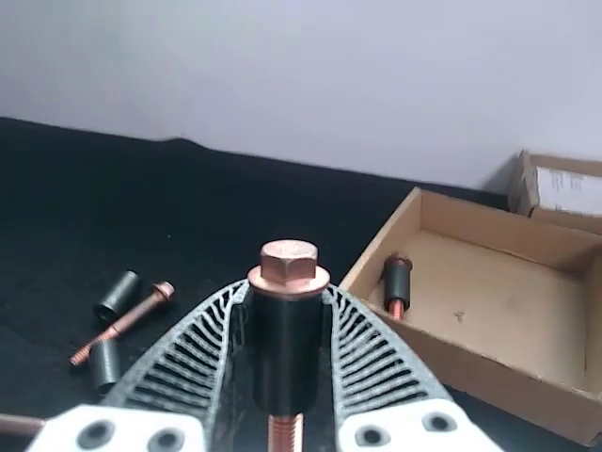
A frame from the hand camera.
Report the depth difference of the point at (250, 417) with respect to the point at (145, 393). A rough figure will do. Say it as you would aloud.
Answer: Sixteen centimetres
Depth estimate for the point at (276, 328), please. A rough figure will do. Say it as you would aloud.
Answer: Eleven centimetres
distance camera the point at (300, 170)
A rough figure will do. Say it as you would aloud.
Answer: Fifty-one centimetres
Measure the point at (331, 183) to the point at (168, 217), straight line. A rough figure will do. Say it as you would aloud.
Answer: Eighteen centimetres
If I'm looking through this camera, how far away is the point at (331, 183)? A rough figure will do. Say it as you would aloud.
Answer: Forty-nine centimetres
